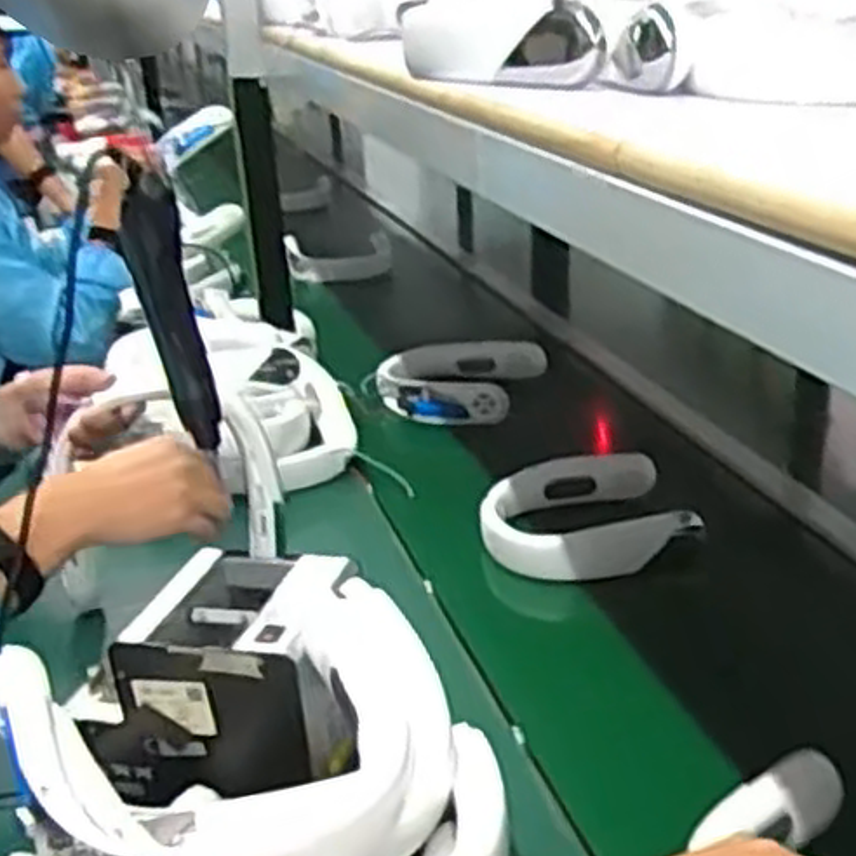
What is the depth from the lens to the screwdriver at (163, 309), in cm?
81.7
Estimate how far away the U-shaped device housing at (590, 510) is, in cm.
115.1
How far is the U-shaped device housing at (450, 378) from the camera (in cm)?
151.7
